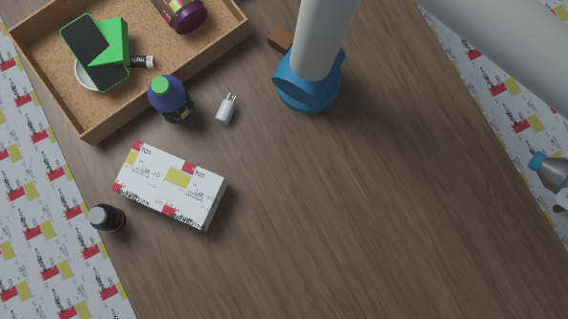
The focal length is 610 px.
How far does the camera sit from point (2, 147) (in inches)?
83.96

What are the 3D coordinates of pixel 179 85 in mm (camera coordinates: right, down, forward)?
(-185, -131, 1071)

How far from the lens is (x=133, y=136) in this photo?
3.849ft

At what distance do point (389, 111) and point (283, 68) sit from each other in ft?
0.793

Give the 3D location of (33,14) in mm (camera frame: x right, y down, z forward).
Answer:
(-477, -276, 1143)

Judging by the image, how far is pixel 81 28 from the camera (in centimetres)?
112.4

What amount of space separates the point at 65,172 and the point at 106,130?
3.471ft

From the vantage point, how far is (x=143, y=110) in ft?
3.874

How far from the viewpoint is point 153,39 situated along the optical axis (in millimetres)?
1204

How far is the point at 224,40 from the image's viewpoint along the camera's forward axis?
1.143 meters

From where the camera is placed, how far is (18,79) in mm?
2176

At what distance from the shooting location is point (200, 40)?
120.1 cm
